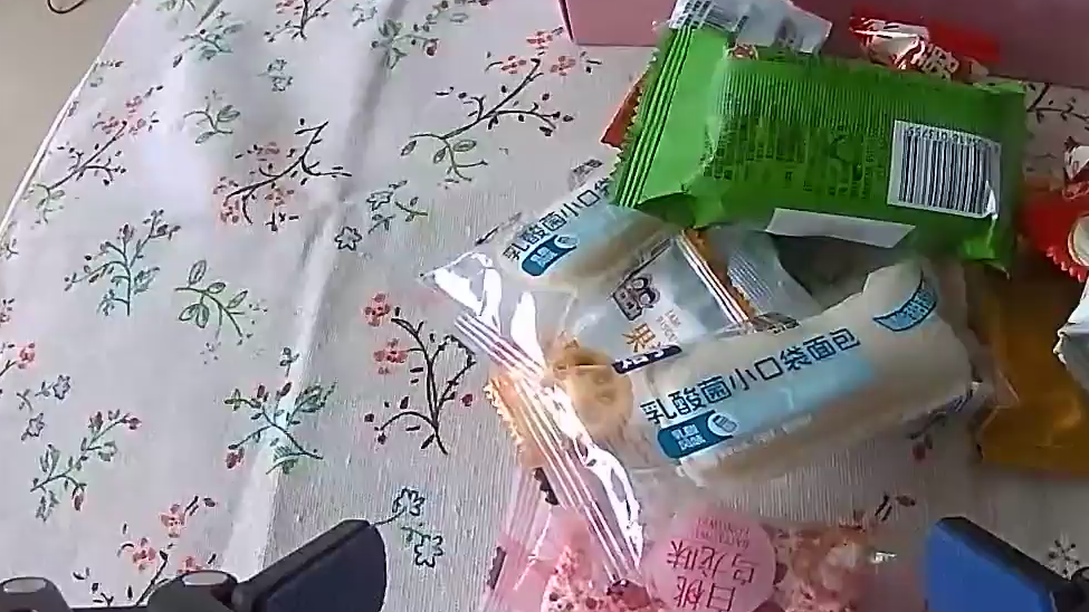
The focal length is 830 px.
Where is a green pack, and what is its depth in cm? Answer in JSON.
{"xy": [781, 140], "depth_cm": 19.7}
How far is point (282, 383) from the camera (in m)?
0.236
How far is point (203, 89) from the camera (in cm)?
31.0
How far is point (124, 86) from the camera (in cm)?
32.4
